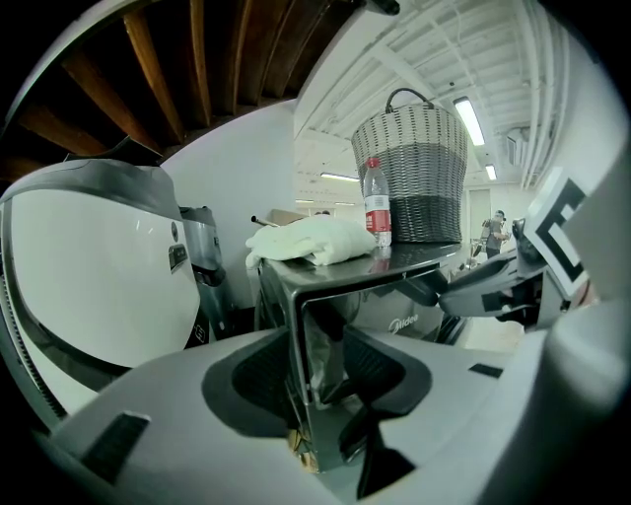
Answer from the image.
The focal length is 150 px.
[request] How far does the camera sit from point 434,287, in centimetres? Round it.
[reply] 15 centimetres
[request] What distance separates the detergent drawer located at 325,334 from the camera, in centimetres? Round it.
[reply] 11 centimetres
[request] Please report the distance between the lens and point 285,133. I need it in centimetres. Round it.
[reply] 140 centimetres
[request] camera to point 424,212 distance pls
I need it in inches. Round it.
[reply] 14 inches
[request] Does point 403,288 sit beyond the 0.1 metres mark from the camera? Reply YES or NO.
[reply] YES
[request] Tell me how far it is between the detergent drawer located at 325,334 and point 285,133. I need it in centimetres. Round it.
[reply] 193 centimetres
